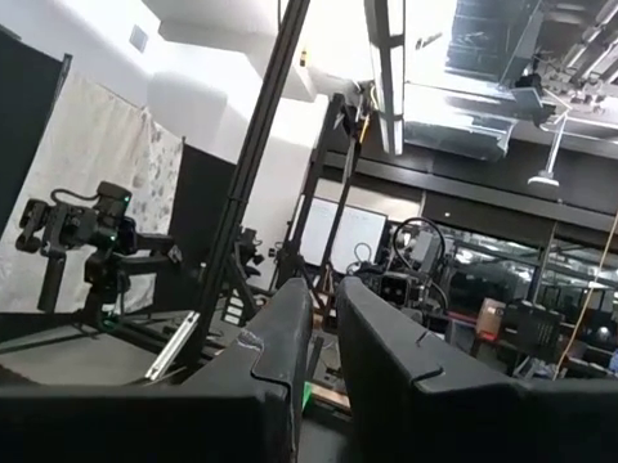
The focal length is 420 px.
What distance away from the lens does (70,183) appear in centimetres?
150.5

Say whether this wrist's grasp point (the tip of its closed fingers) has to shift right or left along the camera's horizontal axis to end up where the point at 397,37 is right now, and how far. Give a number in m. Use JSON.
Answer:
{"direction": "right", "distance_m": 0.535}

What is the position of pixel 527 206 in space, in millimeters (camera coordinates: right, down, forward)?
(1961, -227, 3859)

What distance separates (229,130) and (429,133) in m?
1.82

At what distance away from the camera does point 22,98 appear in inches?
58.17

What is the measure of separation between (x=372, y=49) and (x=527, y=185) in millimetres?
2082

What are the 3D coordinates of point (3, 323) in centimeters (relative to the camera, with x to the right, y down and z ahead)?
(-123.2, 37.1, 161.8)

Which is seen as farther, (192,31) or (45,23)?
(192,31)

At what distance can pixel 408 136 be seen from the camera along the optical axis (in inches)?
158.91

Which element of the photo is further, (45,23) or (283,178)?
(283,178)

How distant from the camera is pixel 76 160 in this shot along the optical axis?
1.51 meters

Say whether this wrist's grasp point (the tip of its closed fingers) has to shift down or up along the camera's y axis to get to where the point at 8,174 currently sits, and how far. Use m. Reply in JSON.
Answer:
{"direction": "up", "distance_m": 0.230}

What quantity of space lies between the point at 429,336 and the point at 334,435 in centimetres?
69.0

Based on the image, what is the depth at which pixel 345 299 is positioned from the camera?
0.301 ft

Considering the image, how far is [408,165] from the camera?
13.415 ft

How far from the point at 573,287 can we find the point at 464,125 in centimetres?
168.3

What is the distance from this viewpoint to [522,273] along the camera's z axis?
3796mm

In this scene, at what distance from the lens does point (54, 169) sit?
4.714 ft

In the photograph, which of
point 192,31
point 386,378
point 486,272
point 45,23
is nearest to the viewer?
point 386,378

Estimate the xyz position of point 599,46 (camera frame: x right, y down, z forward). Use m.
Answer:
(1.761, -1.123, 2.604)

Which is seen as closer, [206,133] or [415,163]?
[206,133]

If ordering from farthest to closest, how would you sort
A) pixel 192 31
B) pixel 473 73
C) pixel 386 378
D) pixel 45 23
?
pixel 192 31
pixel 473 73
pixel 45 23
pixel 386 378

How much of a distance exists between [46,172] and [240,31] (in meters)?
2.35

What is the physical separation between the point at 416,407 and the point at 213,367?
30mm

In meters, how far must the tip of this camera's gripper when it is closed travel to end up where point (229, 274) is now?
0.74

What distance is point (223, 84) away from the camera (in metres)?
3.32

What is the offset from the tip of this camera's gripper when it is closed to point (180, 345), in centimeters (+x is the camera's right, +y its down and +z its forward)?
(-24.5, 19.5, 66.4)
